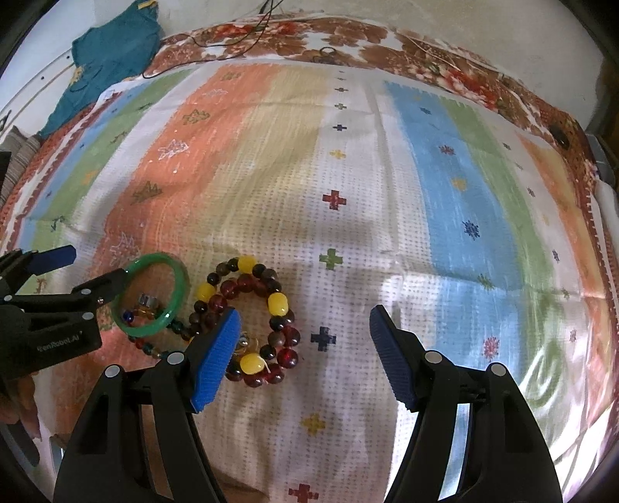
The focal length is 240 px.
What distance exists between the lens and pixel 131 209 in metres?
0.185

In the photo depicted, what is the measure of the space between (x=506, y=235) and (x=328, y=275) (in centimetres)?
20.6

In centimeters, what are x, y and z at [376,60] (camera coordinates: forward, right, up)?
(38.5, 15.0, 43.0)

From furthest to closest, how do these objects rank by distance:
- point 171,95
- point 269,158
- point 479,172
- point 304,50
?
1. point 304,50
2. point 171,95
3. point 479,172
4. point 269,158

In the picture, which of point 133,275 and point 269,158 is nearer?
point 133,275

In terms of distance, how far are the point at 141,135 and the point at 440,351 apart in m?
0.405

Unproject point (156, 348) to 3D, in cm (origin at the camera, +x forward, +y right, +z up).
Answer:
(13.5, -10.9, -6.9)

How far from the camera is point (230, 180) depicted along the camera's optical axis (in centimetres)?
20.1

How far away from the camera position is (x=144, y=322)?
0.468 ft

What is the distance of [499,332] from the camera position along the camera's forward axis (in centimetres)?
14.3

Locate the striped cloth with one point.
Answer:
[542, 367]

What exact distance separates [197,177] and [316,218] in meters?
0.124

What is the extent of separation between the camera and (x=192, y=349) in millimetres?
78

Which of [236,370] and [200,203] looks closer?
[236,370]

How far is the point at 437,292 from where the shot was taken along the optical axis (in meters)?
0.156

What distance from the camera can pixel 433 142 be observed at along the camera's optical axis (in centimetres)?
25.0

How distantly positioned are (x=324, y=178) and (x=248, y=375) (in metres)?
0.167

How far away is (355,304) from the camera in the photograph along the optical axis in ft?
0.502
